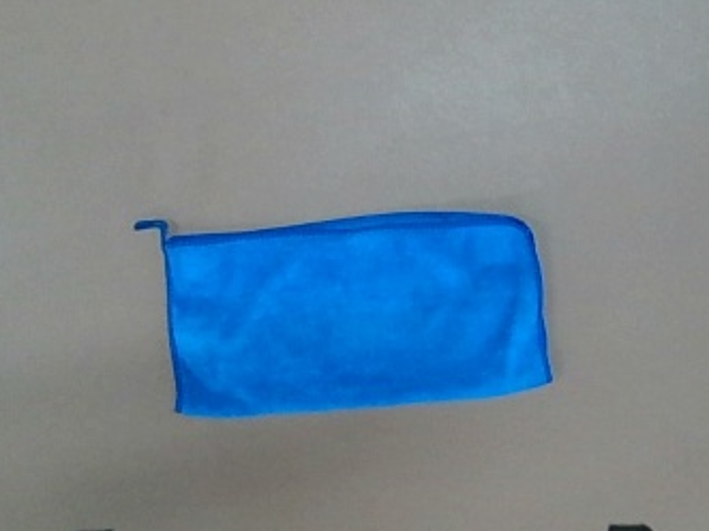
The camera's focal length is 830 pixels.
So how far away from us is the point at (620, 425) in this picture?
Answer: 61.5 centimeters
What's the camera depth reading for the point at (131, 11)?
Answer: 63.4 centimeters
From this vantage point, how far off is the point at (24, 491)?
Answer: 67.3 centimeters
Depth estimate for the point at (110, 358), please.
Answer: 66.2 centimeters
